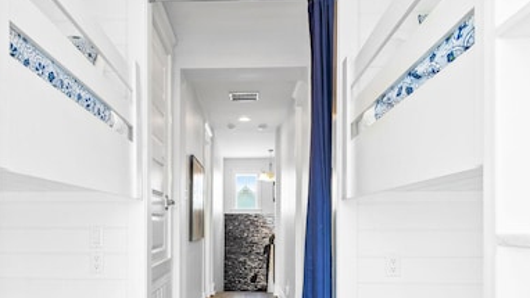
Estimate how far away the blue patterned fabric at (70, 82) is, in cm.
144.5
